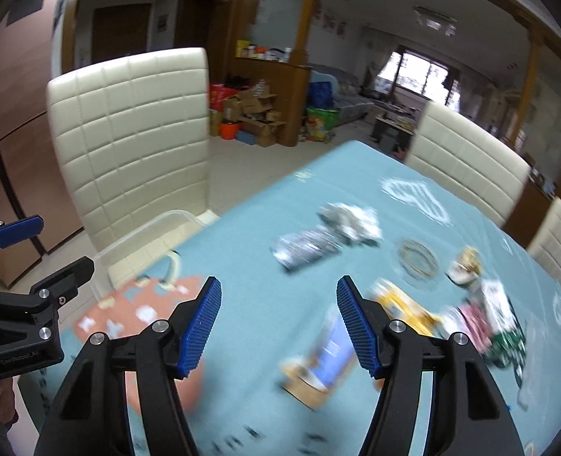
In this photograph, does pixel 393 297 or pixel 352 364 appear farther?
pixel 393 297

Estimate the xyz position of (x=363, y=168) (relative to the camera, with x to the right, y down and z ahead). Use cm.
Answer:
(17.4, -12.5, 44.7)

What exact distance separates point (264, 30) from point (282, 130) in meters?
1.28

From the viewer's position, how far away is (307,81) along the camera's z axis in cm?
190.2

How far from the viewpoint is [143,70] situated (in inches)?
13.61

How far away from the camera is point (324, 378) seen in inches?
6.07

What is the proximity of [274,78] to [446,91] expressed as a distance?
183.72 inches

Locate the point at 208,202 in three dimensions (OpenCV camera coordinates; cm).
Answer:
(-23.5, -8.5, 72.4)

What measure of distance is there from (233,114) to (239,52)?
2.625 feet

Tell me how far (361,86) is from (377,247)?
5.99m

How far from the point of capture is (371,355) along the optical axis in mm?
66

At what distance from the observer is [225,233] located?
258 millimetres

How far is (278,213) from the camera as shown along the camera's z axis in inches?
11.66

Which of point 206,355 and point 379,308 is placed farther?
point 206,355

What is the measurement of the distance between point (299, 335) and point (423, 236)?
258 mm

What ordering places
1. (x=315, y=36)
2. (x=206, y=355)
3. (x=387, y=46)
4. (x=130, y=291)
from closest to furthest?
(x=206, y=355), (x=130, y=291), (x=315, y=36), (x=387, y=46)

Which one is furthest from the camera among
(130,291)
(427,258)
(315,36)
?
(315,36)

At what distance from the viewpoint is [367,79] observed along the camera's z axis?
4.57 metres

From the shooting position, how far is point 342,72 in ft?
13.04

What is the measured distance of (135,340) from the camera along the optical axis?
66 mm

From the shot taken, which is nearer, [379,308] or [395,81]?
[379,308]

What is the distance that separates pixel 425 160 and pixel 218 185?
1.40 m

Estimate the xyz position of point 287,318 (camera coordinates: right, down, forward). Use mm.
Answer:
(6, 80, 194)
